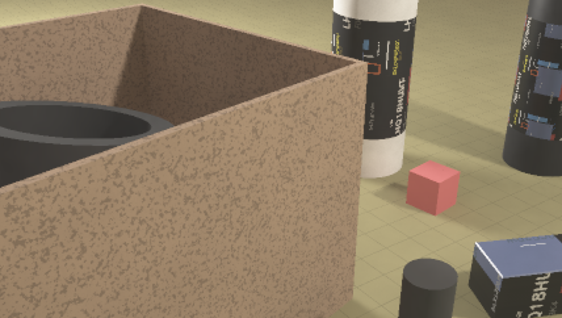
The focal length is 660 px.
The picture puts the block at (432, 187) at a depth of 55.2 centimetres.
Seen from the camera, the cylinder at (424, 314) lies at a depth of 36.8 centimetres.
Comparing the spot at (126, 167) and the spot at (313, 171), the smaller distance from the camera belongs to the spot at (126, 167).
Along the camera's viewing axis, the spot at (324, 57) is 39.8 centimetres out.
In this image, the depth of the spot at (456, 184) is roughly 56.8 centimetres.
